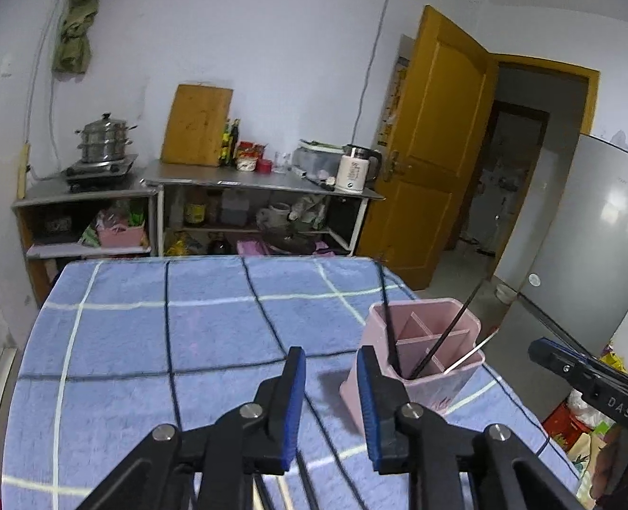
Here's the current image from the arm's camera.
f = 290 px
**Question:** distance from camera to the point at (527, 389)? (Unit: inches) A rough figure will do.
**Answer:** 36 inches

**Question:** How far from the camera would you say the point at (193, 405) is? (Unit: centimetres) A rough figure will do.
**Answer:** 29 centimetres

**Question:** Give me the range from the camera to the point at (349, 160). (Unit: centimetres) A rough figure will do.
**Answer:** 138 centimetres

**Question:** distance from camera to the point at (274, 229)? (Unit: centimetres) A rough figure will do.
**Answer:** 162 centimetres

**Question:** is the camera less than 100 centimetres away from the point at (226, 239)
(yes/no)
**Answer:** No

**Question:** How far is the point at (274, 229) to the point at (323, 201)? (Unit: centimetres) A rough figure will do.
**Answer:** 36 centimetres

